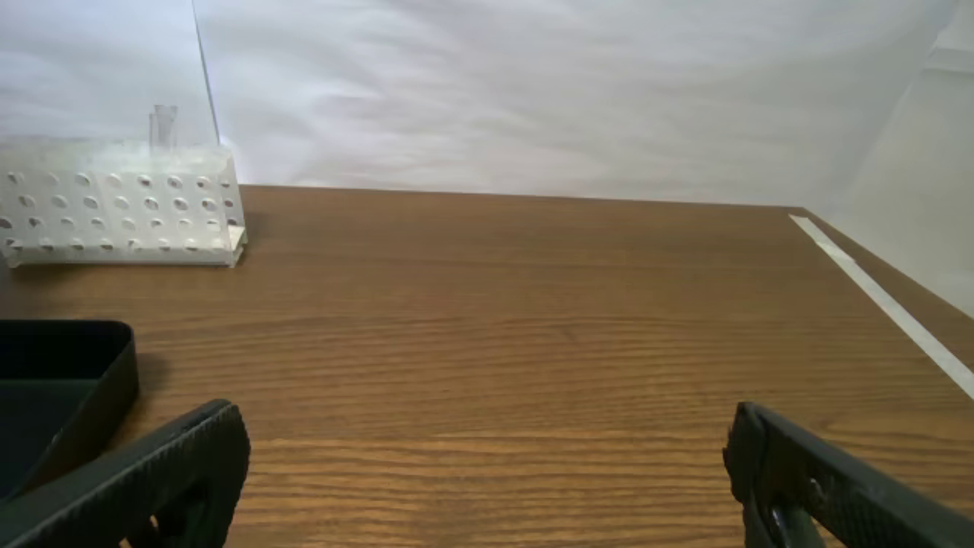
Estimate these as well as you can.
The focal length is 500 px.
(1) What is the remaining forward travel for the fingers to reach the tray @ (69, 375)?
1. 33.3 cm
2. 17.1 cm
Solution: 2. 17.1 cm
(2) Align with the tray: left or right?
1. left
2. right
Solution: 1. left
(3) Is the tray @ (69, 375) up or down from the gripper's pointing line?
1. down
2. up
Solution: 1. down
